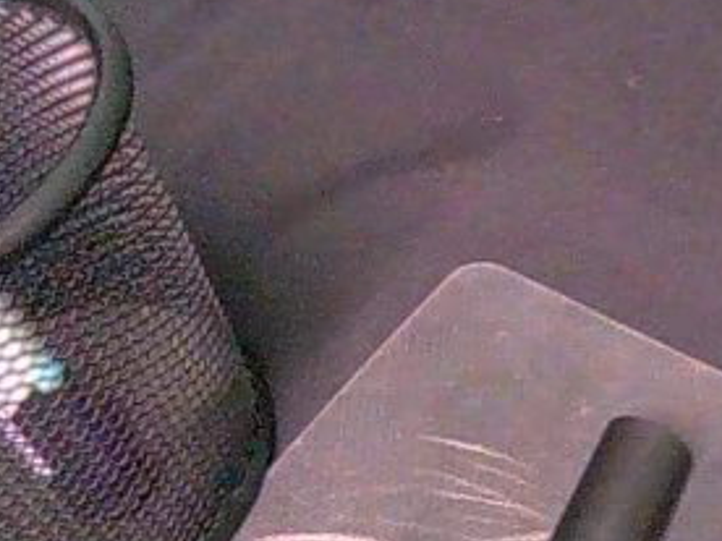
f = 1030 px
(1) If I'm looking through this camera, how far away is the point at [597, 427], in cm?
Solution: Around 22.0 cm.
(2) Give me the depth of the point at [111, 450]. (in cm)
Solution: About 18.5 cm from the camera.
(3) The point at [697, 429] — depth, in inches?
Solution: The depth is 8.5 in.
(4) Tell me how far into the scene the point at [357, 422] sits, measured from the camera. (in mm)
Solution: The camera is 232 mm from the point at [357, 422].
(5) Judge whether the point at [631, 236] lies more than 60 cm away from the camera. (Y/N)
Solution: N.
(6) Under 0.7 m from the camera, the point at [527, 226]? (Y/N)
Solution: Y.
